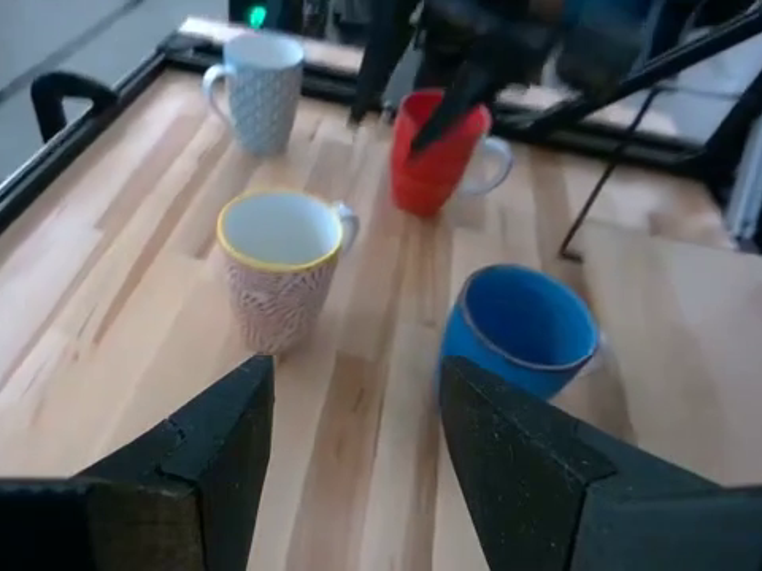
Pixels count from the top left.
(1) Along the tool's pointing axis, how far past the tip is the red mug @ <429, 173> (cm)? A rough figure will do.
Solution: 40 cm more.
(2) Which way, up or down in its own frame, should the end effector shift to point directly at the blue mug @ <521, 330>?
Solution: Move down.
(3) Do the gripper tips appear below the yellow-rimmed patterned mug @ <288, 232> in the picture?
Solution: Yes.
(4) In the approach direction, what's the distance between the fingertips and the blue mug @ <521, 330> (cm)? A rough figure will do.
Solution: 24 cm from the fingertips.
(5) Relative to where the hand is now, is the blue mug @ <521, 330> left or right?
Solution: For the blue mug @ <521, 330>, it's right.
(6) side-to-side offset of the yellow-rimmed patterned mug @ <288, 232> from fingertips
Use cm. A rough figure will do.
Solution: Just about 3 cm to the left.
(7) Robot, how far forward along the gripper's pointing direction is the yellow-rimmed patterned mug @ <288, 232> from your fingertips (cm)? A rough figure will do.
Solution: About 28 cm along the axis.
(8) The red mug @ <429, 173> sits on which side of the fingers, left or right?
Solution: It's right for the red mug @ <429, 173>.
